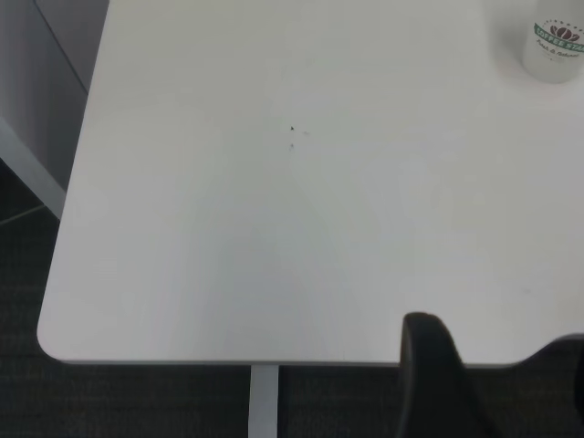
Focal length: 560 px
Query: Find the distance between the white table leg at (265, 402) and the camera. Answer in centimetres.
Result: 120.2cm from the camera.
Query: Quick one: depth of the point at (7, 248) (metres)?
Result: Around 1.410m.
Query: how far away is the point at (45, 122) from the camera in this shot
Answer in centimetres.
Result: Maybe 85.3cm.
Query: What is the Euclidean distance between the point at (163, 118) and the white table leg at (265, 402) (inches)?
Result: Estimated: 31.4in.
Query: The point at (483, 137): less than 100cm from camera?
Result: Yes.
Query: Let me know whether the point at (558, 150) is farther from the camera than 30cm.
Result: Yes.
